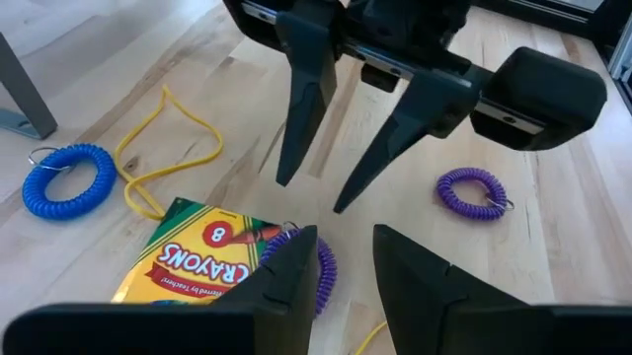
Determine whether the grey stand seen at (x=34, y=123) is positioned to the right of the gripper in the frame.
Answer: no
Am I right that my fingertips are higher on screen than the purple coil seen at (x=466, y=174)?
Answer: No.
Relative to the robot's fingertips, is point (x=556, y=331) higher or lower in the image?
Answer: In the image, point (x=556, y=331) appears lower than the robot's fingertips.
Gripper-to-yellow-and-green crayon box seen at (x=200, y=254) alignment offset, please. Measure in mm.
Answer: Shift it 77 mm left and 46 mm down.
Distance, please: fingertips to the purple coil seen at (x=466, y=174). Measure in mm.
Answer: The fingertips are 191 mm from the purple coil seen at (x=466, y=174).
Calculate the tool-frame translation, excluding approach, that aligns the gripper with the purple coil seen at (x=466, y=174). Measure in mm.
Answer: The alignment correction needed for the purple coil seen at (x=466, y=174) in the gripper's own frame is 111 mm right and 29 mm down.
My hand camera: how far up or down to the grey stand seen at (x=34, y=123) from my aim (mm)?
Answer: You need 19 mm up.
